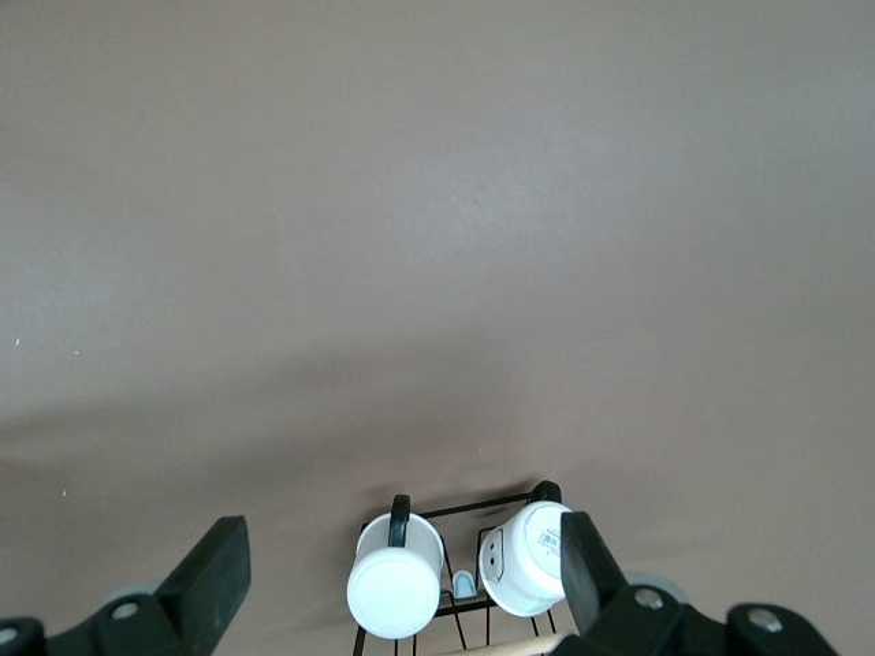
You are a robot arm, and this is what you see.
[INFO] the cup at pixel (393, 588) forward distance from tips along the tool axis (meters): 0.29
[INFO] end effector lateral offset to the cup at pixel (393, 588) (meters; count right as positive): -0.03
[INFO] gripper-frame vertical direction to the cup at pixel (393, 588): down
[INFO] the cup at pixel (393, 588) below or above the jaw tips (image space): below
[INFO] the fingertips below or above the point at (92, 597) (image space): above
